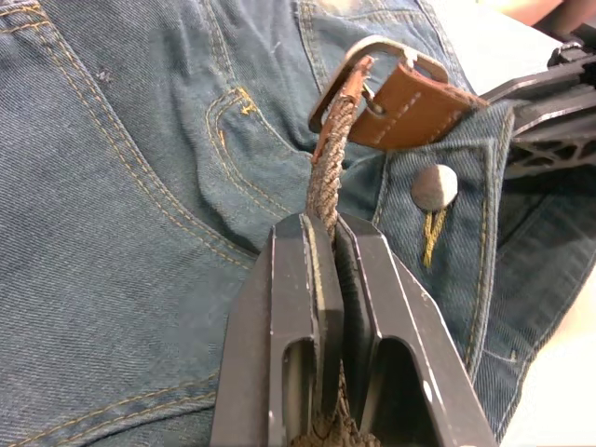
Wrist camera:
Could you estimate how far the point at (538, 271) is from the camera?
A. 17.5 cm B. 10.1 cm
A.
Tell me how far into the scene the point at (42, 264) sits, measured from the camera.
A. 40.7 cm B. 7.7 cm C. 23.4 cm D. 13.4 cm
D.
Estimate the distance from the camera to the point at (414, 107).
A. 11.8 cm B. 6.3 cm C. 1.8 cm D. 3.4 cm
A.
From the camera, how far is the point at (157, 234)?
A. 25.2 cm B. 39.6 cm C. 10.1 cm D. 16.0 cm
D.
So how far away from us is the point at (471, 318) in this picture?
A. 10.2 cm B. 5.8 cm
A.
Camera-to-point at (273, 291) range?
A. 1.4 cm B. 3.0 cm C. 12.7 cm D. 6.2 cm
D.
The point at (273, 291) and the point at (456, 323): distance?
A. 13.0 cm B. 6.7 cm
B.
